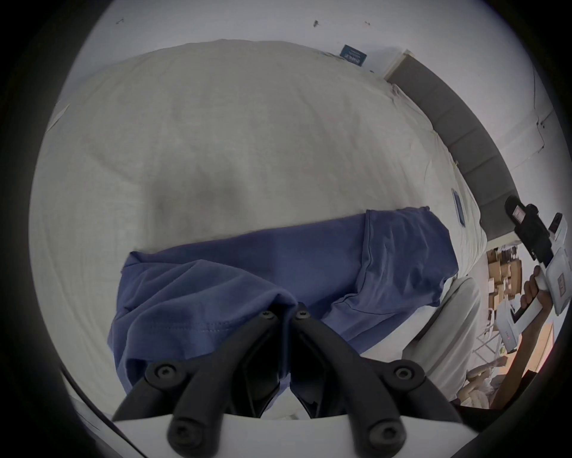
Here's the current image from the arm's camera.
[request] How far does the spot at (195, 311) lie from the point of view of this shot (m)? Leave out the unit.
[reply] 0.096
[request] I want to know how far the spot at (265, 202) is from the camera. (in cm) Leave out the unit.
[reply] 19.2
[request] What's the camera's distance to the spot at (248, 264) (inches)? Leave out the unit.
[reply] 6.1
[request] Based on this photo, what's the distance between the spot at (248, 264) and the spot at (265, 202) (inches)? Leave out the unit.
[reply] 3.0
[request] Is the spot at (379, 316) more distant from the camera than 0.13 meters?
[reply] yes
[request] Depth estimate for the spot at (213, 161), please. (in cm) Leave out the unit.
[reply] 18.6
